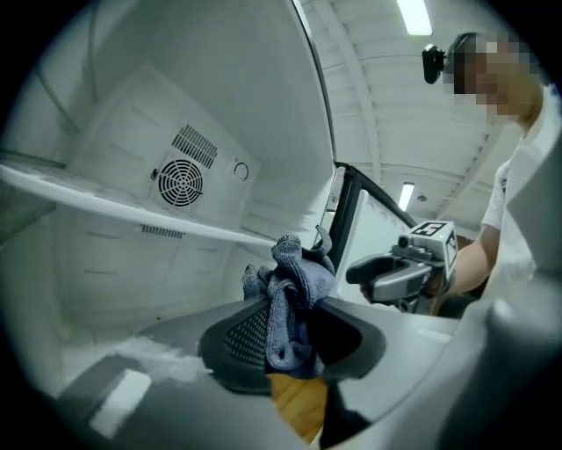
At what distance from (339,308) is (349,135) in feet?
8.356

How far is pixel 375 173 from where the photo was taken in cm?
222.6

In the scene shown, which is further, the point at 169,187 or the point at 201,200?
the point at 201,200

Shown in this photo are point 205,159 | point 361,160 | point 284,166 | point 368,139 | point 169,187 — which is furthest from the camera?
point 361,160

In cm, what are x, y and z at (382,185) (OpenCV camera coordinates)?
(218.6, -99.9, 255.5)

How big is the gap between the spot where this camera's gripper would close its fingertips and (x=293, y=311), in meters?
0.023

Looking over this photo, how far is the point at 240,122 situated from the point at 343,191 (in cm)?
25.1

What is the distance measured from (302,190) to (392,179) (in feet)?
10.186

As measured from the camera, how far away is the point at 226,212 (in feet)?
0.993

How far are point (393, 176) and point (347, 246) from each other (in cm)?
301.1

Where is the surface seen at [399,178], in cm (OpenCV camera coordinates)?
(231.6, -102.1, 212.0)

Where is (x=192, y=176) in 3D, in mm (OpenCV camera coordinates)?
(-170, -96, 202)

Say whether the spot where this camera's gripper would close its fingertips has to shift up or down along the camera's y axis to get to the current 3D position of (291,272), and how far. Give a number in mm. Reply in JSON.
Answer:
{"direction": "up", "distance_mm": 22}

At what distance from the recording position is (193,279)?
0.261m

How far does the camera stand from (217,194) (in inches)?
10.55

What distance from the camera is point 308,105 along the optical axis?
5.45 inches

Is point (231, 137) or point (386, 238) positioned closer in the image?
point (231, 137)

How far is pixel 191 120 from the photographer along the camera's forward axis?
0.167m

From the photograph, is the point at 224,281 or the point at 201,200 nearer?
the point at 201,200

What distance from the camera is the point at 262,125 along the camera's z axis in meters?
0.197

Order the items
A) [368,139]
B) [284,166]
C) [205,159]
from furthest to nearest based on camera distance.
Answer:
[368,139] → [284,166] → [205,159]

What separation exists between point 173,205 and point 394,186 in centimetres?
351.0

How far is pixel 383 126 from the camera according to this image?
1345mm

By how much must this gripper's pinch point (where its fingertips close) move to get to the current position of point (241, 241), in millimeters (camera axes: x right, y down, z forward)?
(-55, -40, 24)

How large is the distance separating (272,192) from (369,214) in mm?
249

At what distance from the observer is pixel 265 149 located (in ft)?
0.889

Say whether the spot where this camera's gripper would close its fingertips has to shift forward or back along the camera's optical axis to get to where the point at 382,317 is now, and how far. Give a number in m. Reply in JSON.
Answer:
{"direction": "back", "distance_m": 0.056}
